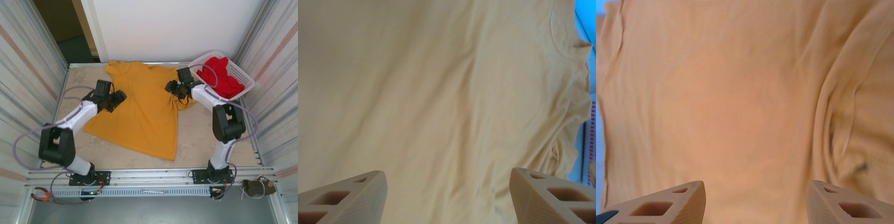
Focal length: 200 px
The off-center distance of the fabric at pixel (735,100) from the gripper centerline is 2 cm to the left.
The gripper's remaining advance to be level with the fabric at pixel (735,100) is 14 cm.
